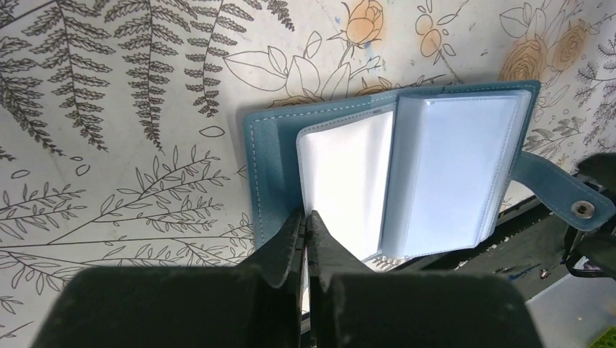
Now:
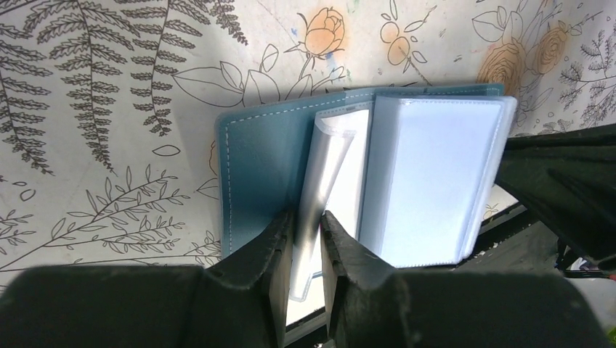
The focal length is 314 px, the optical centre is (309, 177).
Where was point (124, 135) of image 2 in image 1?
[175, 114]
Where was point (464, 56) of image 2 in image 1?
[490, 50]
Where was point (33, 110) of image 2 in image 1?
[94, 87]
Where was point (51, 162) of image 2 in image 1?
[106, 138]
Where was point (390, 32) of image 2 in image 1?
[424, 25]
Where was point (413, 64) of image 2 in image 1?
[443, 57]
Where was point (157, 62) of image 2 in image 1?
[211, 44]
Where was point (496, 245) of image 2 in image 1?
[507, 239]
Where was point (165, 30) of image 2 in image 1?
[220, 13]
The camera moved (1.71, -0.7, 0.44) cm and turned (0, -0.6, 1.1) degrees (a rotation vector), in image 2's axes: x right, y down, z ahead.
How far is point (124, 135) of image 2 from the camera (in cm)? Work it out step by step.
Same point in image 1: (175, 114)
Lens distortion: small
Corrected for the turn = (175, 114) rotated by (0, 0.6, -1.1) degrees = (178, 117)
Parallax in x = 178 - 124 = 54 px
Pixels from centre = 178 - 309 = -131 px
Depth = (focal length * move right - pixels from centre * move ahead) / parallax = (314 * 1.71 - (-131) * 0.44) / 54 = (536.94 - (-57.64)) / 54 = 594.58 / 54 = 11.0 cm
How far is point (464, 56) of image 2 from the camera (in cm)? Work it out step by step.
Same point in image 1: (490, 50)
Lens distortion: small
Corrected for the turn = (490, 50) rotated by (0, 0.6, -1.1) degrees = (492, 46)
Parallax in x = 492 - 464 = 28 px
Pixels from centre = 492 - 309 = 183 px
Depth = (focal length * move right - pixels from centre * move ahead) / parallax = (314 * 1.71 - 183 * 0.44) / 28 = (536.94 - 80.52) / 28 = 456.42 / 28 = 16.3 cm
